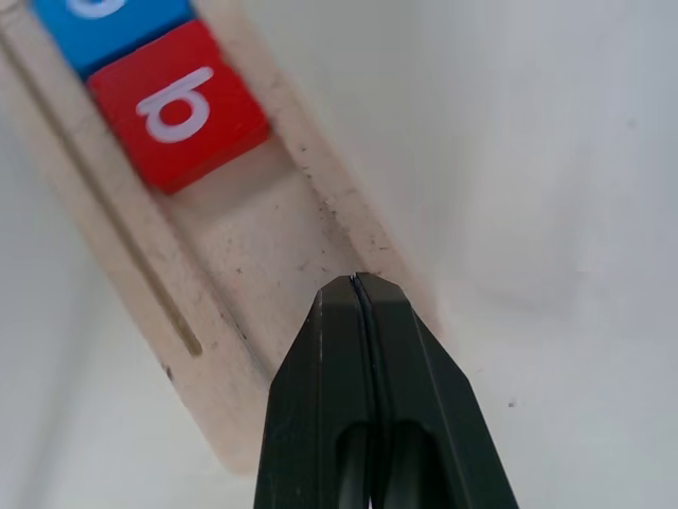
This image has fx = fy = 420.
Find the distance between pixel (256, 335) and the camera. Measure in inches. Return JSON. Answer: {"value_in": 4.3}
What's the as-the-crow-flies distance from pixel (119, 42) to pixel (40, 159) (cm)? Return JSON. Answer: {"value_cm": 3.6}
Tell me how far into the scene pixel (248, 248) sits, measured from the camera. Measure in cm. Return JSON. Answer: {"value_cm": 11.2}
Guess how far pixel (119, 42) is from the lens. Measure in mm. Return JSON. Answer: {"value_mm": 107}
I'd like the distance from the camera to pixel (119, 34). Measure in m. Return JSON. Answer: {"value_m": 0.107}
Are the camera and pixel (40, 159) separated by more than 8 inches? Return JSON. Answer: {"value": false}
